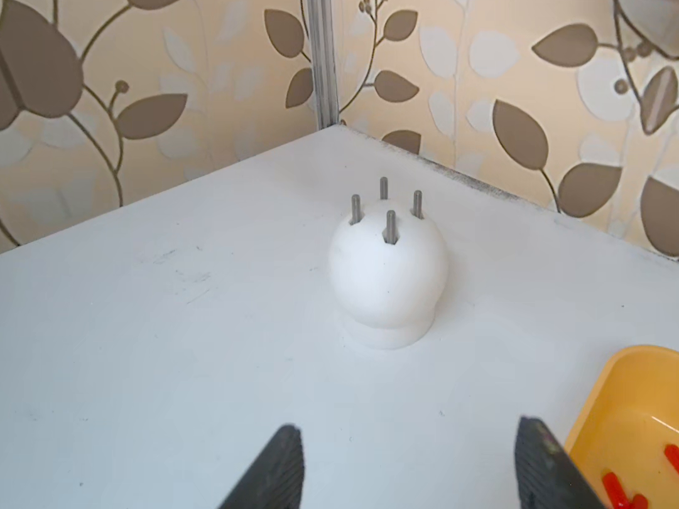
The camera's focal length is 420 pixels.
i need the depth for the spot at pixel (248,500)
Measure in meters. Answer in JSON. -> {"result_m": 0.079}
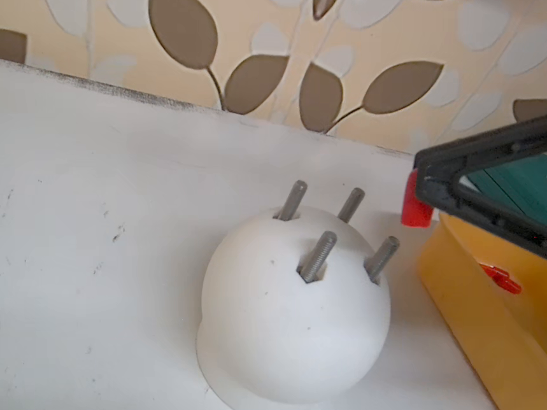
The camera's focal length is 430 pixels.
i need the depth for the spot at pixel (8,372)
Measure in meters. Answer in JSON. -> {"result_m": 0.224}
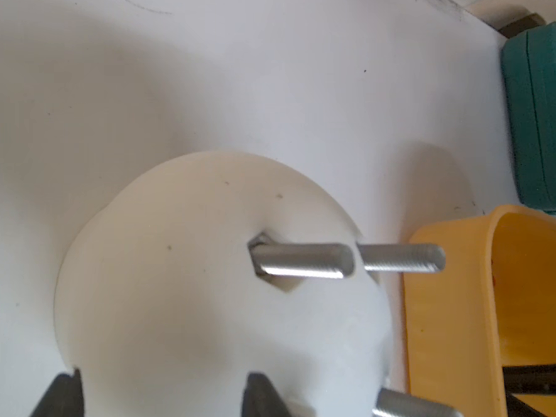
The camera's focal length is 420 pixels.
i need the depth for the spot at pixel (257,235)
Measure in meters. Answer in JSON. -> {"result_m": 0.122}
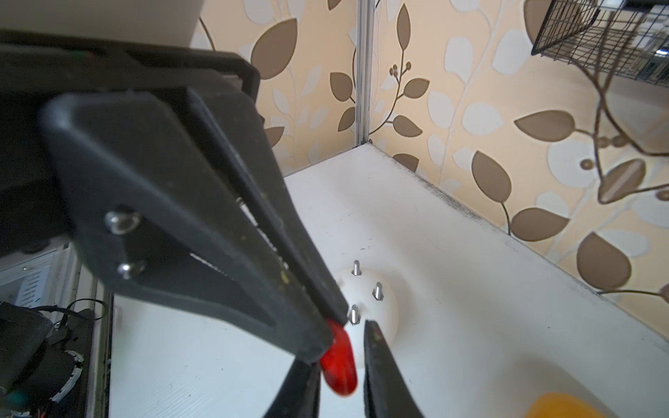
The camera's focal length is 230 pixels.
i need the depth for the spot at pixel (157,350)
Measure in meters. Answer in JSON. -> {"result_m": 0.366}
